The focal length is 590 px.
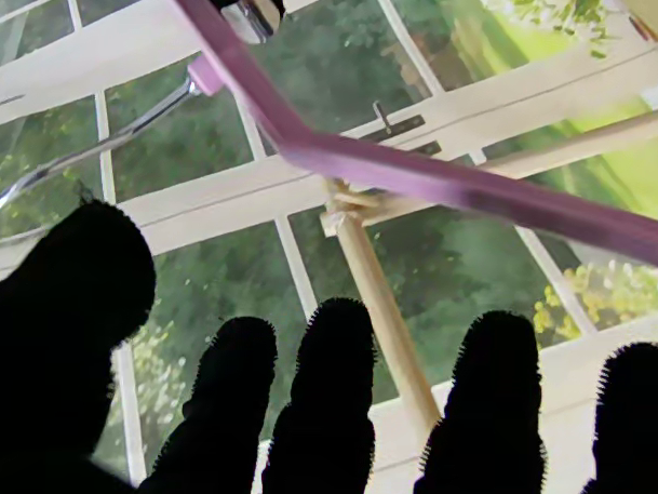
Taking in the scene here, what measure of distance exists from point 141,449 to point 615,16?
66.2 centimetres

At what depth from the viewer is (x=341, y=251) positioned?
0.593 meters

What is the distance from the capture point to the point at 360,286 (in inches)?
22.49

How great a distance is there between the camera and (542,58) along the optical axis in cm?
69.3

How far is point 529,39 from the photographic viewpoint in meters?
0.705

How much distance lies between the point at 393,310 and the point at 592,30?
0.398 meters

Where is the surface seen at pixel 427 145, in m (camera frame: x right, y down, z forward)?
(0.101, -0.110, 0.655)

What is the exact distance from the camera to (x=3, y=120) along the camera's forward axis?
2.377 feet

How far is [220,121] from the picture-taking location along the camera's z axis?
0.689 metres

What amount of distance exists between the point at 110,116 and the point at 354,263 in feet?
1.221

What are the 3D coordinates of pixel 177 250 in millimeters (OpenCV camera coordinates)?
(-161, 3, 609)

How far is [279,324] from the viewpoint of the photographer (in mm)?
555

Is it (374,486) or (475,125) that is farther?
(475,125)

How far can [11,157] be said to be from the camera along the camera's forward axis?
0.692m

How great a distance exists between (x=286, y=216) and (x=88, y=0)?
1.654ft

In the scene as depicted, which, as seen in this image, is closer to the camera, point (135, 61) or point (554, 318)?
point (554, 318)

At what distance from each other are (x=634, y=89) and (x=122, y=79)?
0.590 meters

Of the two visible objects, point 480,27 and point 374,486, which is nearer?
point 374,486

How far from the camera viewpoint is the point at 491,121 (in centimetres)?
66.3

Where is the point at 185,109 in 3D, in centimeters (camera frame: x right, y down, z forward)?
(-17.8, -17.0, 70.3)

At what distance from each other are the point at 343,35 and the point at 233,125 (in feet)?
0.592
